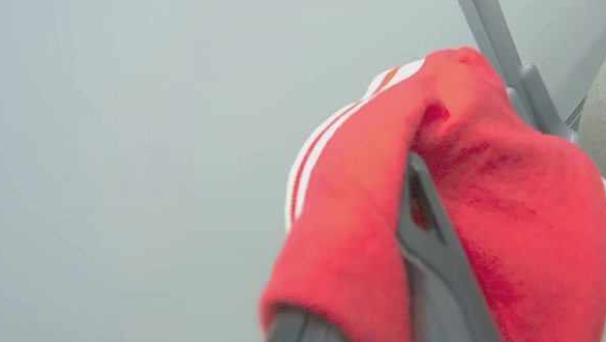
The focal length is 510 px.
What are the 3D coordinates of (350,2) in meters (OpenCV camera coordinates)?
(0.061, -0.213, 0.616)

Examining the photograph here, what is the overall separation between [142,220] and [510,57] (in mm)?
609

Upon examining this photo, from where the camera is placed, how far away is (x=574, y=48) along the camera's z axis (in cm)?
87.1

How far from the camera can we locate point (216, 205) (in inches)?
22.42

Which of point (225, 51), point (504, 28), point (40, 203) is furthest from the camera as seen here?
point (504, 28)

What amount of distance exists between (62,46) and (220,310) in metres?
0.320

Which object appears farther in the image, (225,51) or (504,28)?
(504,28)

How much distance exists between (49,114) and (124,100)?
65mm

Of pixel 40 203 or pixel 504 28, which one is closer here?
pixel 40 203

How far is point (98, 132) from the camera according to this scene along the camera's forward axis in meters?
0.497

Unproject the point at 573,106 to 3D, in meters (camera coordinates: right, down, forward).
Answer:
(0.515, -0.124, 0.891)

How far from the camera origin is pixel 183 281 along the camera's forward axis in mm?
565

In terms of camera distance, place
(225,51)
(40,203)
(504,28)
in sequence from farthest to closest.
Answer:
1. (504,28)
2. (225,51)
3. (40,203)

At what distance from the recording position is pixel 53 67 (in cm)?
46.5

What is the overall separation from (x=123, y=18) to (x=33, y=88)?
0.100 metres

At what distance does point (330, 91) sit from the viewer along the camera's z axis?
0.621 metres

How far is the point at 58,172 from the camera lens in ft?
1.594

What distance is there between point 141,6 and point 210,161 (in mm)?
169

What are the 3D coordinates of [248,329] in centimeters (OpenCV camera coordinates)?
(-6.0, 18.3, 61.4)

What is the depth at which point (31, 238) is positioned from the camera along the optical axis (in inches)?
19.08

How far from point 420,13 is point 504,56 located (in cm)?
19.3

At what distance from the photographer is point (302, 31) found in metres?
0.590
